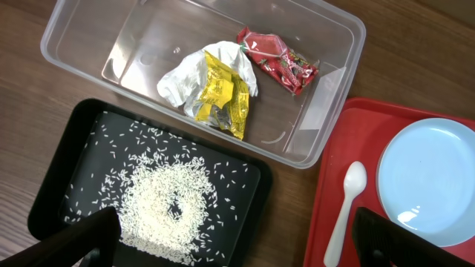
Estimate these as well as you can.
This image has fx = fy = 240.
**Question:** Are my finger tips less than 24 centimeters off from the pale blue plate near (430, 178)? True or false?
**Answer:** false

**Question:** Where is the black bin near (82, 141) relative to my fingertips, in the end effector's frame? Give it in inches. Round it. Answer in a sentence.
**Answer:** In the tool frame, the offset from the fingertips to the black bin near (82, 141) is 8 inches to the left, 3 inches down and 9 inches forward.

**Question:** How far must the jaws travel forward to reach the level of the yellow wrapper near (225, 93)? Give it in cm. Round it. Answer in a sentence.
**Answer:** The remaining forward travel before the fingers are even with the yellow wrapper near (225, 93) is 22 centimeters.

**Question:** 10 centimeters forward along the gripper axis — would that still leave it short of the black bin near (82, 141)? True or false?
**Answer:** true

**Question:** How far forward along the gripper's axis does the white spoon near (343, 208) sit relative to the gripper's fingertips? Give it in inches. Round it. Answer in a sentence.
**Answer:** The fingertips would draw level with the white spoon near (343, 208) after a forward move of 8 inches.

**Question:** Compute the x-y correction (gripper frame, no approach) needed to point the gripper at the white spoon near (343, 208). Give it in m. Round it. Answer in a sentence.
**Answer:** To line the gripper up with the white spoon near (343, 208) in its own frame, it should move 0.15 meters to the right and 0.18 meters down.

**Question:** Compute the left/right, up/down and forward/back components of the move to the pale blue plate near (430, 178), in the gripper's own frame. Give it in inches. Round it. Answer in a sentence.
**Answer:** The TCP reaches the pale blue plate near (430, 178) after a tool-frame translation of 12 inches to the right, 6 inches down and 9 inches forward.

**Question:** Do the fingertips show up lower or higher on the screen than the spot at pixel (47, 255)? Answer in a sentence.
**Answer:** The fingertips are higher in the camera image.

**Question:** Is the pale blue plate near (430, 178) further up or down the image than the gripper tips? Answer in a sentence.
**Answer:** The pale blue plate near (430, 178) is further up in the image.

